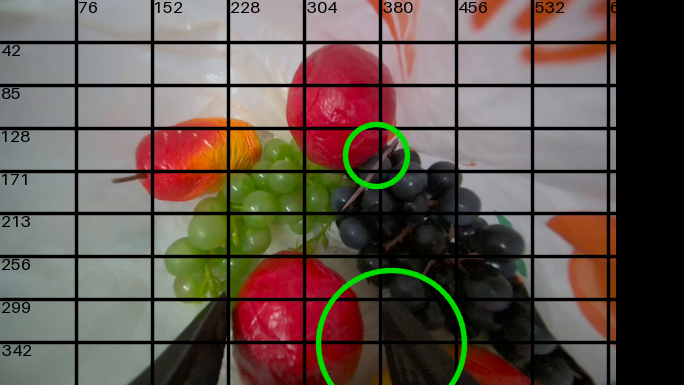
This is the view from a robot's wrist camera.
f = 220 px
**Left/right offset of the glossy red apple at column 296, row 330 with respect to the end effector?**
Maybe 3 millimetres left.

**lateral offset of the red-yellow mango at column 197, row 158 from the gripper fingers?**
60 millimetres left, approximately.

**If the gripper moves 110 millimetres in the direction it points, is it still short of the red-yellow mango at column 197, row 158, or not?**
No

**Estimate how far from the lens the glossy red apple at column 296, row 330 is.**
Approximately 72 millimetres.

